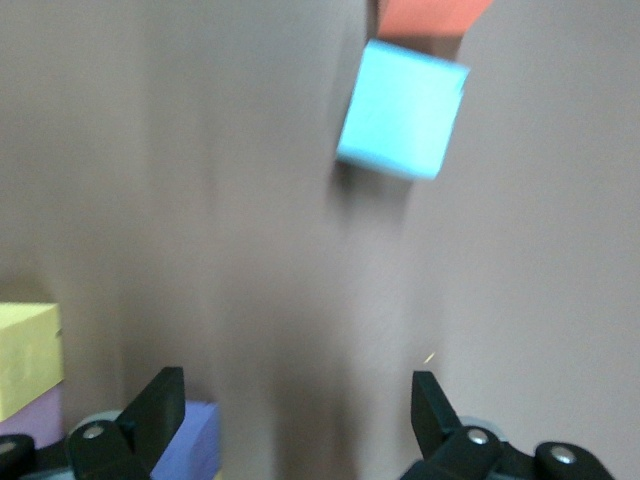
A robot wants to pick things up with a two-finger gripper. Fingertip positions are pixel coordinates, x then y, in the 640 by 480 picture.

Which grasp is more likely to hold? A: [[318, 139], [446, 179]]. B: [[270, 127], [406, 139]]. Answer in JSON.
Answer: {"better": "A", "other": "finger_hits_object"}

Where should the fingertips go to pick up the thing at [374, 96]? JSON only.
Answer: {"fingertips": [[332, 104], [454, 139]]}

